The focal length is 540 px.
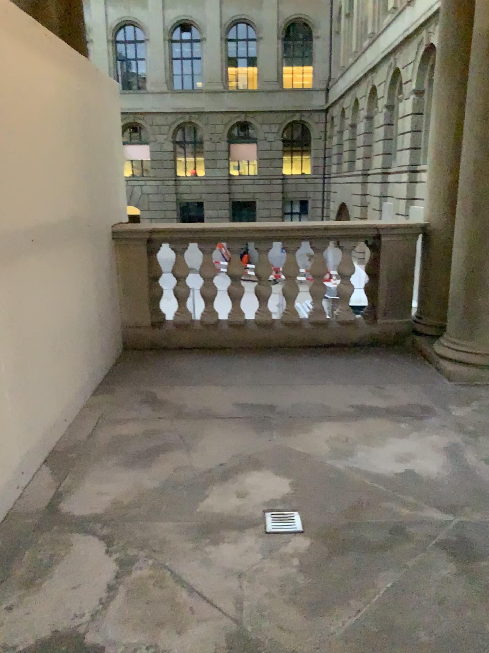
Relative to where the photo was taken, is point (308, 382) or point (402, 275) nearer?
point (308, 382)

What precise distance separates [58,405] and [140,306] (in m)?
1.60

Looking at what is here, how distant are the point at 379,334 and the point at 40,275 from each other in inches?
108

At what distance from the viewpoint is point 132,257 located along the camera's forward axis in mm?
4281

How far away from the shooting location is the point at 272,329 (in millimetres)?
4410

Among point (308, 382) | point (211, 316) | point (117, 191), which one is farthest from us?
point (211, 316)

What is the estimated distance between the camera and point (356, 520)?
84.6 inches

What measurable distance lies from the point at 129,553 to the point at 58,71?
2.55 meters

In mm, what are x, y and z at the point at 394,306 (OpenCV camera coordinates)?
(1219, -106, 4355)

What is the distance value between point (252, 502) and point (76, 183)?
2.19 m

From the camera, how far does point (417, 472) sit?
251 cm

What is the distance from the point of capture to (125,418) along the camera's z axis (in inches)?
121

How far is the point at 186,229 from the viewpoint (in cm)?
421

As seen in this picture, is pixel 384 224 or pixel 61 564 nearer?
pixel 61 564

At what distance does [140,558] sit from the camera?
6.35ft

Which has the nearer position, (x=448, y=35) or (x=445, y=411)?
(x=445, y=411)

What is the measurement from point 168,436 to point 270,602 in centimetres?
127

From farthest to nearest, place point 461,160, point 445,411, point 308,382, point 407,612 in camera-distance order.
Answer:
1. point 461,160
2. point 308,382
3. point 445,411
4. point 407,612

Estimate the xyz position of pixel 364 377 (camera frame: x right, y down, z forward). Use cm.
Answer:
(83, 40, 370)

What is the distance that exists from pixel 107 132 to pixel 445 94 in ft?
8.18

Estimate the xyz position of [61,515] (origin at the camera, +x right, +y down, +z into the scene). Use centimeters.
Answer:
(-74, 79, 219)

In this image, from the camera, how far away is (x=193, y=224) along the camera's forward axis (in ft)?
13.8

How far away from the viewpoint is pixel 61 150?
3025mm
